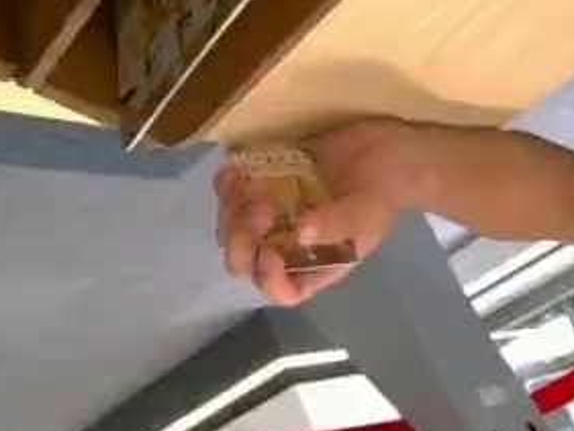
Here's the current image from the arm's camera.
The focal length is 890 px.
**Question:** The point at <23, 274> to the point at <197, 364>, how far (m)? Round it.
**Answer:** 1.4 metres

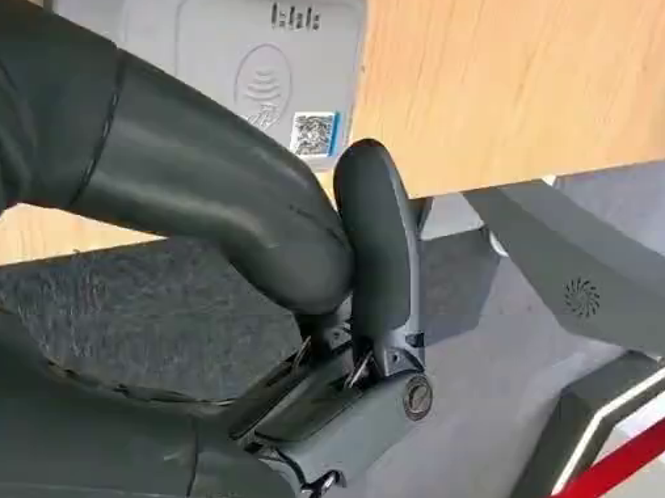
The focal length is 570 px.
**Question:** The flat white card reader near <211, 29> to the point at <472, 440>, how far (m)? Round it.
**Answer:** 2.7 metres

